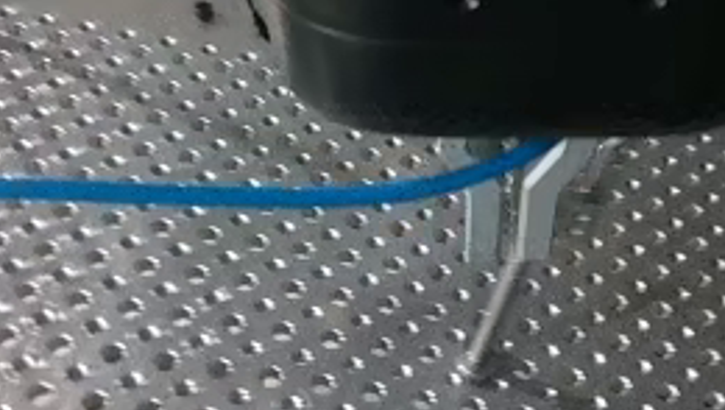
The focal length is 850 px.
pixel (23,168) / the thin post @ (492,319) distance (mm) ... 214
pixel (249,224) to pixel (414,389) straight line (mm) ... 102
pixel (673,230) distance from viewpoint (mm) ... 390
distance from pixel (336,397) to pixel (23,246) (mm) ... 142
